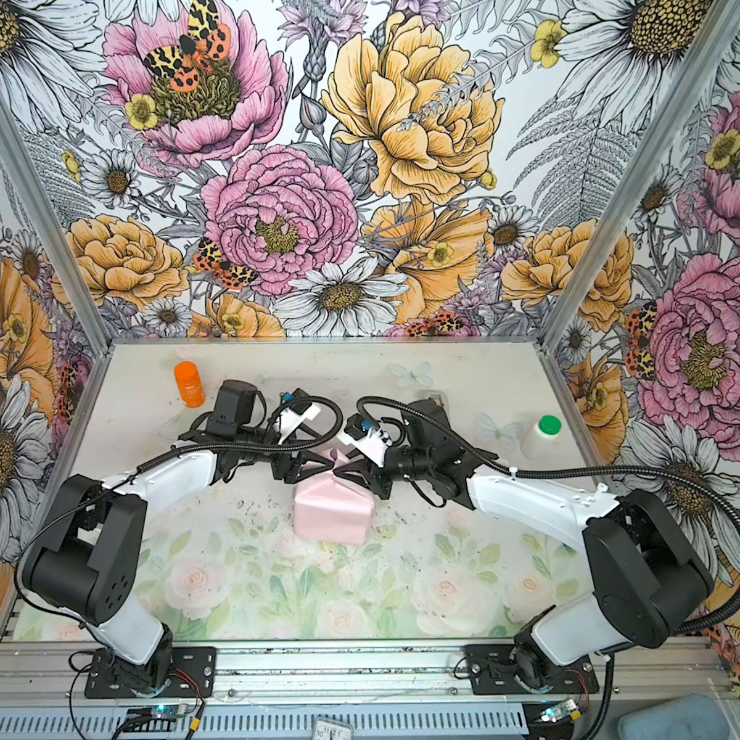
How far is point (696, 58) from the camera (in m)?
0.777
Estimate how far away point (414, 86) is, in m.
0.838
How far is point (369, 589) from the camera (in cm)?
84.2
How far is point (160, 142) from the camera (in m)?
0.905
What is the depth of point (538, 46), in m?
0.795
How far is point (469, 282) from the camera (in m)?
1.156
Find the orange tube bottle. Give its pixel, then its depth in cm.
(189, 381), 105.1 cm
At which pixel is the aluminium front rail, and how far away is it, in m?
(348, 671), 0.765 m
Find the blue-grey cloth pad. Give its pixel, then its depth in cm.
(697, 715), 68.7 cm
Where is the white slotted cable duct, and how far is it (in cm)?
(376, 721), 71.3 cm
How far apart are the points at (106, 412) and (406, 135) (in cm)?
88.4
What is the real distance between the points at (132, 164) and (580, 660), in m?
1.200
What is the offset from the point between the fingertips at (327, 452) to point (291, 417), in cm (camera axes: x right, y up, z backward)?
-6.1, 6.9, 8.1
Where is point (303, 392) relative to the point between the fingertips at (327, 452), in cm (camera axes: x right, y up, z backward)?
-4.2, 10.8, 7.3
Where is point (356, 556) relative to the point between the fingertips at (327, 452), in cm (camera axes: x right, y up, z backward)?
5.6, -20.1, -4.0
